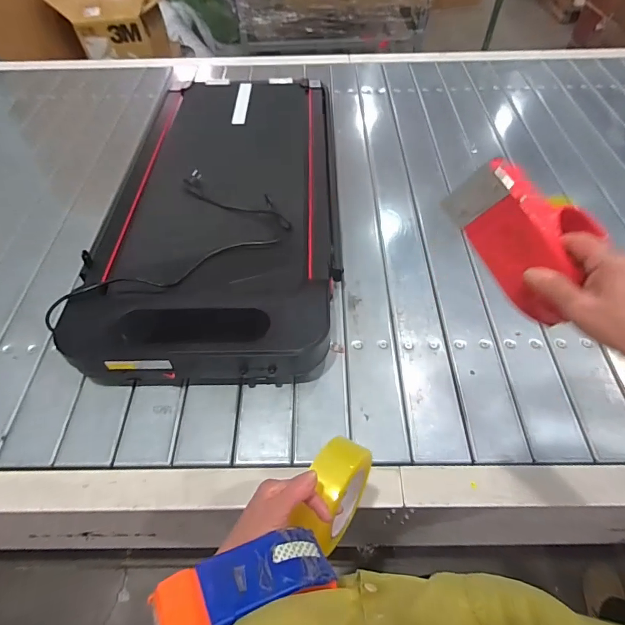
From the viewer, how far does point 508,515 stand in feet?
2.969

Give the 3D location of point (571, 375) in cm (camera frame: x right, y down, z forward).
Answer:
(50.4, 12.3, 78.7)

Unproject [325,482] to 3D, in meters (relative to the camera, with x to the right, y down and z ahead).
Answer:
(0.014, 0.179, 0.427)

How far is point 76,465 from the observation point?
0.696 meters

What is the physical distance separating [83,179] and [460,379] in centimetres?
121.3

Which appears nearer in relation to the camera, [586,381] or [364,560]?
[586,381]

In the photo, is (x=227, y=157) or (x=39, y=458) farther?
(x=227, y=157)

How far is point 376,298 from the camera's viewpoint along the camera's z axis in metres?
0.889

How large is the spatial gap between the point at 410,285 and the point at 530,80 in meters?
1.300

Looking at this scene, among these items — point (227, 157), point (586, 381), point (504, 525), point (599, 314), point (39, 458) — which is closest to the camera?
point (599, 314)

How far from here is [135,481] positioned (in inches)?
26.02

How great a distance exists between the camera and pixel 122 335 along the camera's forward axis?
29.78 inches

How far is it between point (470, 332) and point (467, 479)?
301 millimetres

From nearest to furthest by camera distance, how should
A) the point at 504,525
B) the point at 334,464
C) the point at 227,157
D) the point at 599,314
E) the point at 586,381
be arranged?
the point at 599,314
the point at 334,464
the point at 586,381
the point at 504,525
the point at 227,157

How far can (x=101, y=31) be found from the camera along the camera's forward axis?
7.144 ft

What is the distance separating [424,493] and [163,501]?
416mm

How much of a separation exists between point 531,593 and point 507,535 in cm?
74.5

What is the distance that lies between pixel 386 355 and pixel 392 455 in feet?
0.641

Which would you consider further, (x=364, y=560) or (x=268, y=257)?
(x=364, y=560)

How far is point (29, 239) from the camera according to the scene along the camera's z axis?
3.585ft

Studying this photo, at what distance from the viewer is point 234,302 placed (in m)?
0.727

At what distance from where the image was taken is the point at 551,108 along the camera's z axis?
149.9cm

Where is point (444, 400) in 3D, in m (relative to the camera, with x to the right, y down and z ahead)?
(0.241, 0.162, 0.741)
